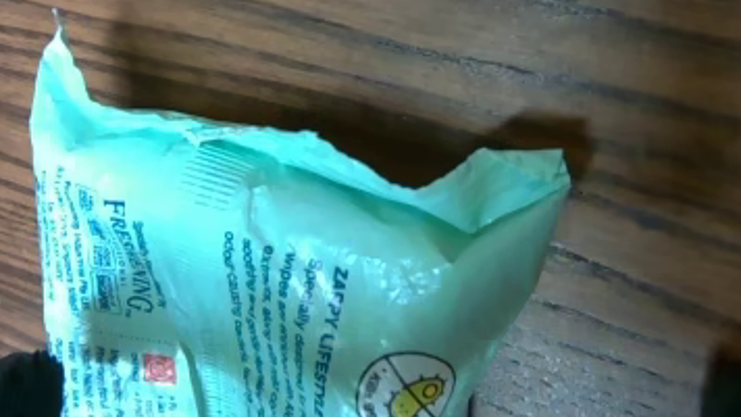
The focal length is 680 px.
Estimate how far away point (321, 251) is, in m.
0.079
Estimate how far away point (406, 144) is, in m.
0.102
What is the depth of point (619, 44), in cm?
8.9
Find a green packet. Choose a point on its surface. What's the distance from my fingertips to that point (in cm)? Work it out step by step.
Where the fingertips would meet: pixel (384, 393), depth ≈ 9.5 cm
Green packet: pixel (265, 317), depth ≈ 8.5 cm
Ahead = object depth − fingertip depth = 8.5 − 9.5 = -1.0 cm
Right of the fingertips ≈ -1.5 cm
Down from the fingertips ≈ -1.3 cm
Total distance = √(ahead² + right² + down²) = √((-1.0)² + (-1.5)² + (-1.3)²) = 2.2 cm
